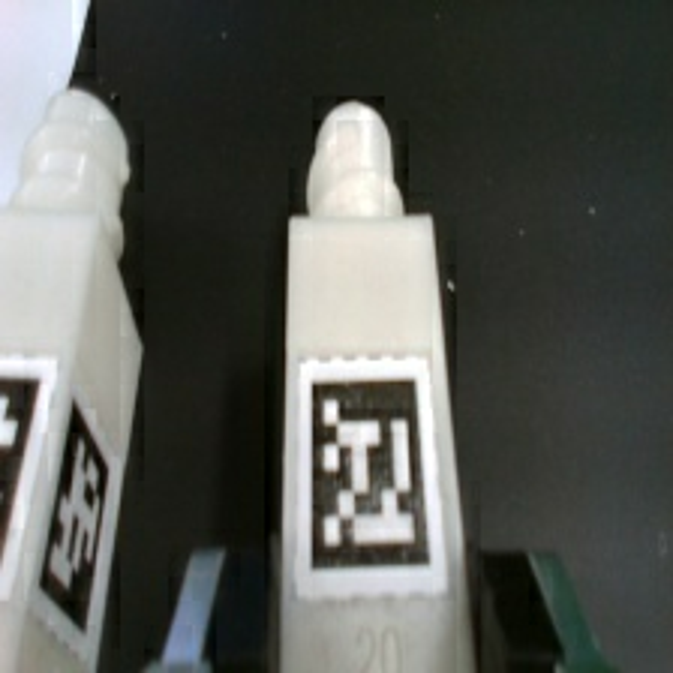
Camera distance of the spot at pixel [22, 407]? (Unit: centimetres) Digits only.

8

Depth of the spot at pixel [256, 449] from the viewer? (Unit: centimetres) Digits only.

12

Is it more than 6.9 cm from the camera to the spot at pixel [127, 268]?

Yep.

